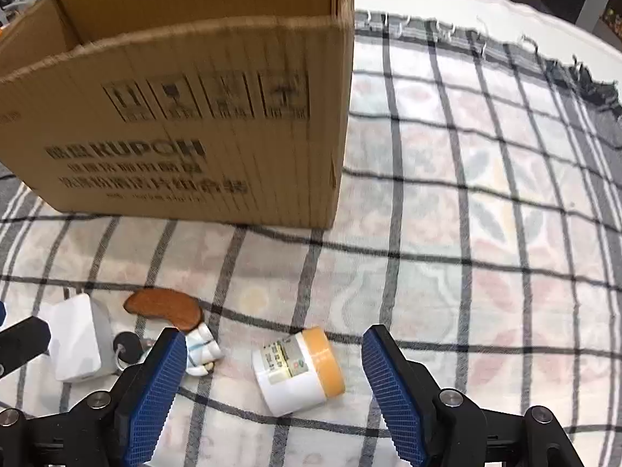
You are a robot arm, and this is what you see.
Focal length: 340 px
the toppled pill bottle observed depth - 6 inches
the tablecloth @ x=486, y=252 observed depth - 8 inches
